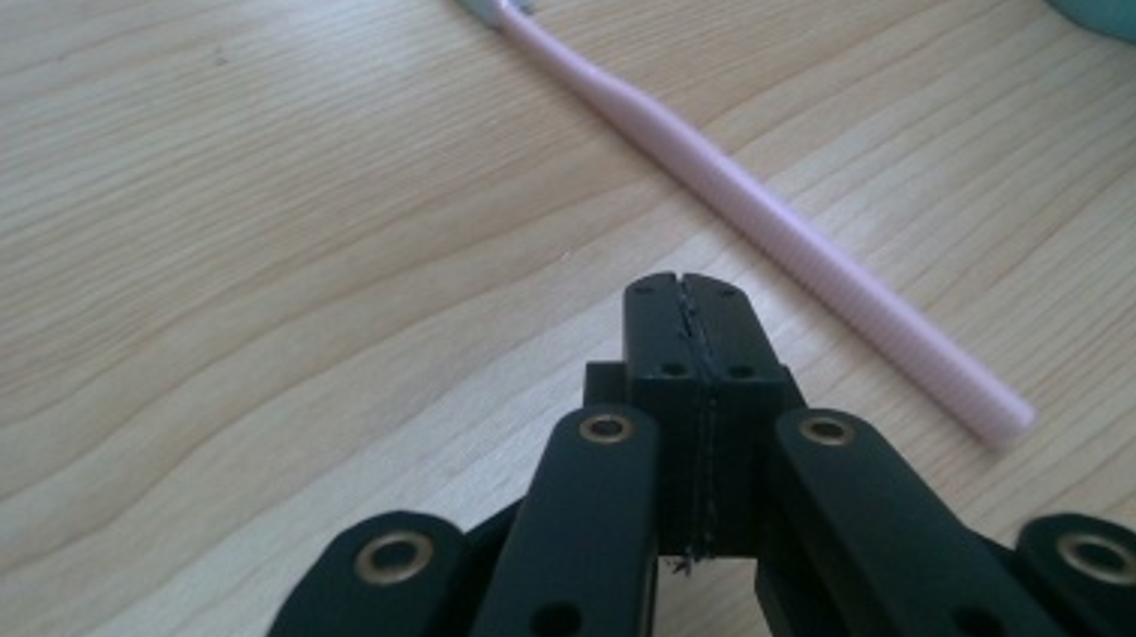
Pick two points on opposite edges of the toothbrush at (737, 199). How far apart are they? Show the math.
Real size ≈ 1.2 cm
Opposite edges: (723, 217), (756, 178)
Apparent size = √((756 − 723)² + (217 − 178)²) = 51 px
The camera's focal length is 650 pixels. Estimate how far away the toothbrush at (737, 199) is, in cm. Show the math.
Distance from the camera = focal length × real size ÷ apparent size = 650 × 1.2 ÷ 51 = 15.3 cm
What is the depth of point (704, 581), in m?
0.12
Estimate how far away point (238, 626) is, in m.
0.11
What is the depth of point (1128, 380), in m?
0.15
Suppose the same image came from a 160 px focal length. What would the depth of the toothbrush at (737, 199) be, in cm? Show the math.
Distance from the camera = focal length × real size ÷ apparent size = 160 × 1.2 ÷ 51 = 3.8 cm
